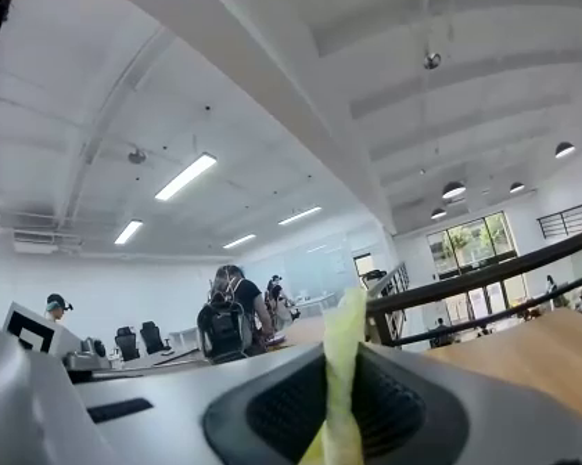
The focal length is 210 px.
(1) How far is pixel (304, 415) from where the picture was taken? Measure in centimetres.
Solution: About 7.3 cm.
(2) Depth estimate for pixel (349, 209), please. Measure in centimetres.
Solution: Maybe 537.3 cm.
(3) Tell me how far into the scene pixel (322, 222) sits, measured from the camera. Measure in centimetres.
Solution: I'd say 558.6 cm.
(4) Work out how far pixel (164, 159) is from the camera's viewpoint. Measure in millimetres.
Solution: I'd say 3257 mm.
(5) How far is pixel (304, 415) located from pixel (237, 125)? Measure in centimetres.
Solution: That's roughly 346.5 cm.
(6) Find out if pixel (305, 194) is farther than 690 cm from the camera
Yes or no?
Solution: No.
